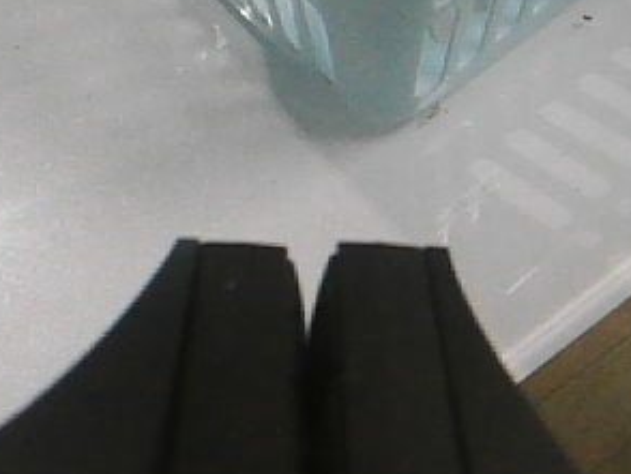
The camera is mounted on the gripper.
What's the straight distance from pixel (x=614, y=97) over to pixel (x=400, y=438)?
(A) 719 millimeters
(B) 340 millimeters
(B) 340 millimeters
Checking: how far is pixel (x=614, y=97) from my camera right now?
(A) 105 millimeters
(B) 205 millimeters
(C) 777 millimeters
(D) 399 millimeters
(D) 399 millimeters
Guess how far pixel (x=421, y=125) is from the lens.
(A) 398 millimeters
(B) 721 millimeters
(A) 398 millimeters
Who's closer to the camera, pixel (x=136, y=369) or pixel (x=89, y=168)?
(A) pixel (x=89, y=168)
(B) pixel (x=136, y=369)
(B) pixel (x=136, y=369)
Pixel (x=400, y=438) or pixel (x=625, y=191), which one's closer?
(A) pixel (x=625, y=191)
(B) pixel (x=400, y=438)
(B) pixel (x=400, y=438)
